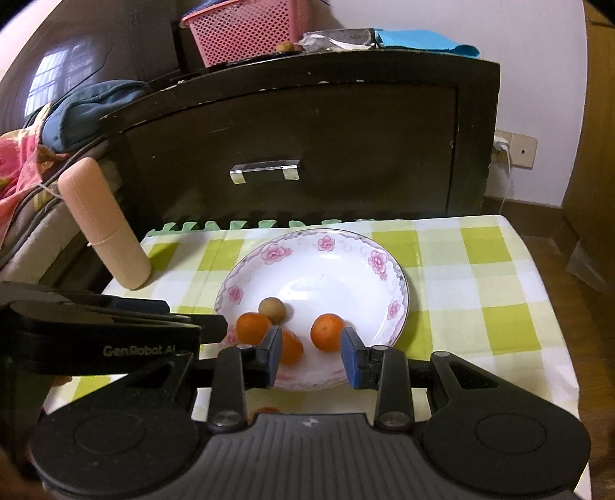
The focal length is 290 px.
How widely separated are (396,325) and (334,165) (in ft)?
0.671

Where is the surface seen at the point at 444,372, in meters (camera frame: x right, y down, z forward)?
(0.041, 0.032, 0.076)

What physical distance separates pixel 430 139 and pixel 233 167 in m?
0.246

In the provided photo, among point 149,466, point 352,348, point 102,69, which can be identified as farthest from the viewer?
point 102,69

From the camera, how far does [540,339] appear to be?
0.673ft

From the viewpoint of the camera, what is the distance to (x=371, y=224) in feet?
1.170

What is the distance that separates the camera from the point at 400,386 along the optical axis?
2.83 inches

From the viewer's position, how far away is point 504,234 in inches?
11.70

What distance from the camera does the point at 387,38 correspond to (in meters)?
0.330

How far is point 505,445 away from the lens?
0.040 m

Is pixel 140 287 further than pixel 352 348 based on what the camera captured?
Yes

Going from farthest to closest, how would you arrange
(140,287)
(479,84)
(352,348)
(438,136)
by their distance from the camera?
(140,287) → (438,136) → (479,84) → (352,348)

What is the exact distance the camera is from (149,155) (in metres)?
0.365

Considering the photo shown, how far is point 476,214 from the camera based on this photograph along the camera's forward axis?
324mm

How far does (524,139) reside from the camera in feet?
1.770

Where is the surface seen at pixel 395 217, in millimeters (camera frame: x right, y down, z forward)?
(112, -66, 362)

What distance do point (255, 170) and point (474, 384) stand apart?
329 millimetres

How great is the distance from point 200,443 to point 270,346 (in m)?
0.067

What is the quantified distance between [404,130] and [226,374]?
11.84 inches

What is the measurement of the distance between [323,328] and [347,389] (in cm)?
5.7

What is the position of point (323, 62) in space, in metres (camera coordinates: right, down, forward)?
(0.015, -0.212, 0.242)

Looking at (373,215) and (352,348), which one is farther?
(373,215)

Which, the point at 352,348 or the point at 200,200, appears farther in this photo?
the point at 200,200
